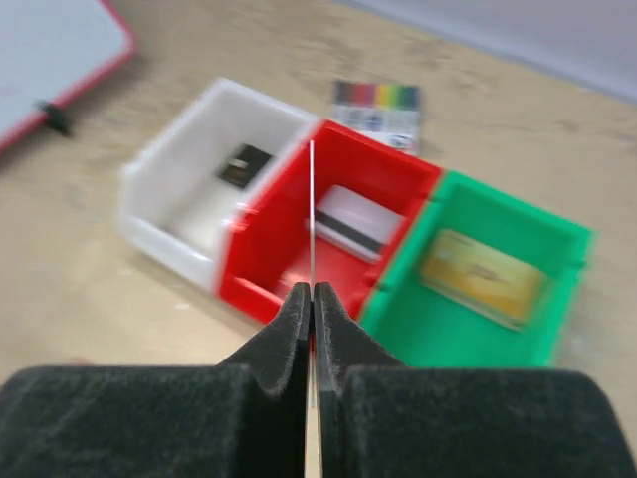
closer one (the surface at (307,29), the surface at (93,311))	The surface at (93,311).
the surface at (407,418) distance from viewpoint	3.1 cm.
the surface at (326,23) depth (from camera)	60.2 cm.
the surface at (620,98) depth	50.7 cm.
